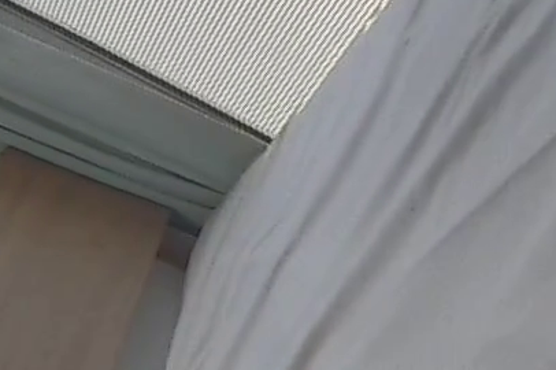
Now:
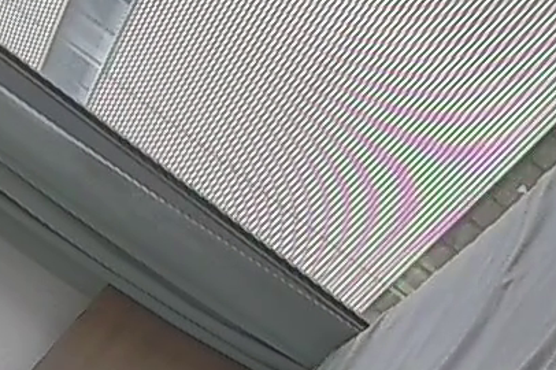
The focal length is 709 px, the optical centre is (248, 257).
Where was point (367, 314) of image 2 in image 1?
[275, 131]
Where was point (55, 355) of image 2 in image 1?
out of view
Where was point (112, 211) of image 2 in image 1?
out of view
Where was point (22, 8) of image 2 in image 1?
out of view
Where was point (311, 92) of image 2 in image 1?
out of view
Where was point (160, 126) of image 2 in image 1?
out of view
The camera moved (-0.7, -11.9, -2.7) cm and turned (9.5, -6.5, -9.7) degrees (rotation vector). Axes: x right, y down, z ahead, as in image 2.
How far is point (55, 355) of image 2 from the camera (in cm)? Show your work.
Match in image 1: out of view, so can't triangulate
Depth: about 143.5 cm
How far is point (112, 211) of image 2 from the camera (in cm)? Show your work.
Match in image 1: out of view, so can't triangulate
Depth: about 145.6 cm
